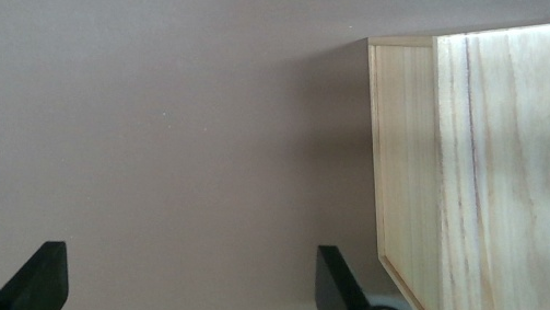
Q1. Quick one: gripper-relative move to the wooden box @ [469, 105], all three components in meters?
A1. 0.255 meters right, 0.044 meters up and 0.253 meters forward

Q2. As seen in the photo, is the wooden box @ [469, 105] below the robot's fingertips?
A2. no

